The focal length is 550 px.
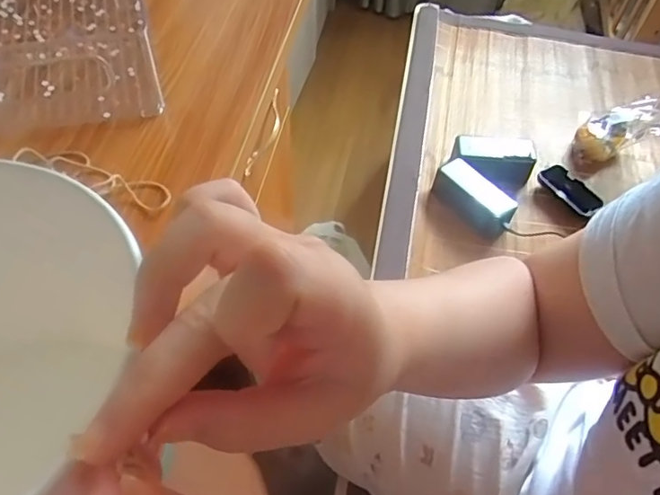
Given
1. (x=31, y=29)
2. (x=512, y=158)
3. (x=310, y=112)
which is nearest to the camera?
(x=31, y=29)

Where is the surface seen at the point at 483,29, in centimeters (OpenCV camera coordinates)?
(31.4, -44.6, 111.6)

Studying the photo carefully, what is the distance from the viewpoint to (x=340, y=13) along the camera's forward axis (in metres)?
1.833

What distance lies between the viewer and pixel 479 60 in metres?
1.056

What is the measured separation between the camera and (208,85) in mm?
497

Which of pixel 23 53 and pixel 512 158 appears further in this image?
pixel 512 158

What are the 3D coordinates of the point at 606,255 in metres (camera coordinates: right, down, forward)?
(0.167, 0.005, 0.327)

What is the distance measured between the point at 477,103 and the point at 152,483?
37.47 inches

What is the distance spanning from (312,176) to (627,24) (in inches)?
35.70

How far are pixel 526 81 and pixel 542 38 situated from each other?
16.1 cm

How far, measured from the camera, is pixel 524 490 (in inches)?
17.65

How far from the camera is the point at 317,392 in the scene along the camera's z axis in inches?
7.64

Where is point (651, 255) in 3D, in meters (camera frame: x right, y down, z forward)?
(0.179, 0.004, 0.301)

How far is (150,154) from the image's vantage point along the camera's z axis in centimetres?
44.2

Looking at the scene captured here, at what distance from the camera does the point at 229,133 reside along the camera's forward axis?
18.68 inches

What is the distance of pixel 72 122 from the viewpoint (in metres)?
0.449

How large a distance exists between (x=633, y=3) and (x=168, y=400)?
1.566 metres

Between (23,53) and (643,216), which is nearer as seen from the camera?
(643,216)

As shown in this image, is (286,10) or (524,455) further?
(286,10)

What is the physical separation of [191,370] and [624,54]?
117.0 cm

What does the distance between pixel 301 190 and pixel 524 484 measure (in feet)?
3.966

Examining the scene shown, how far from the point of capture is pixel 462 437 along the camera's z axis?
0.505 m

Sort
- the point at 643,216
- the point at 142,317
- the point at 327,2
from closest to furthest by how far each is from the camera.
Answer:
the point at 142,317
the point at 643,216
the point at 327,2
